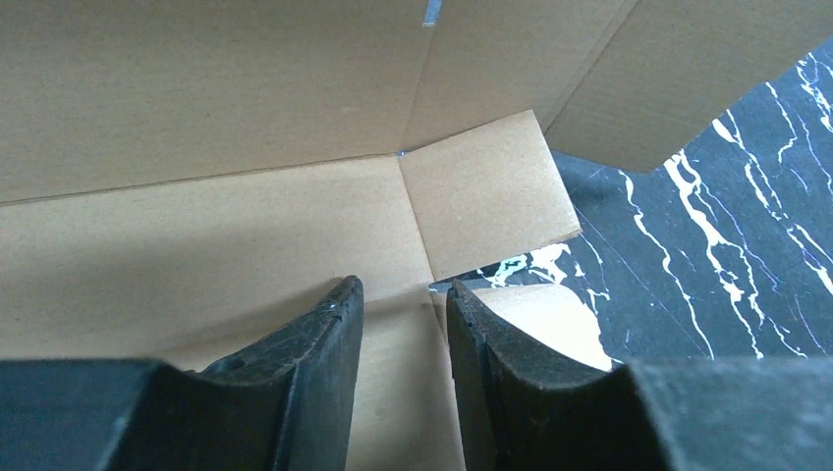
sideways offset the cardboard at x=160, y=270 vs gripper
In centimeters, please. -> 7.9 centimeters to the left.
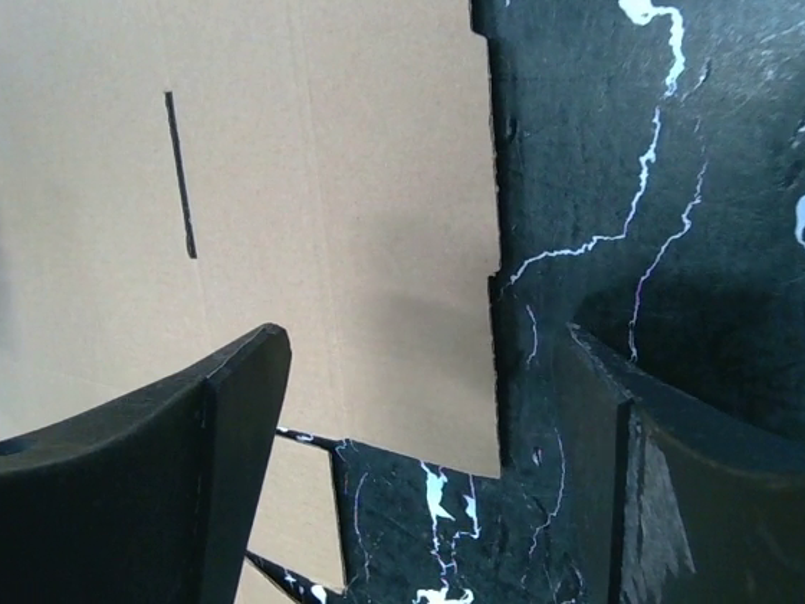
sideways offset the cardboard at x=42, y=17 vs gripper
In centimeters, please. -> 15.4 centimeters to the left.
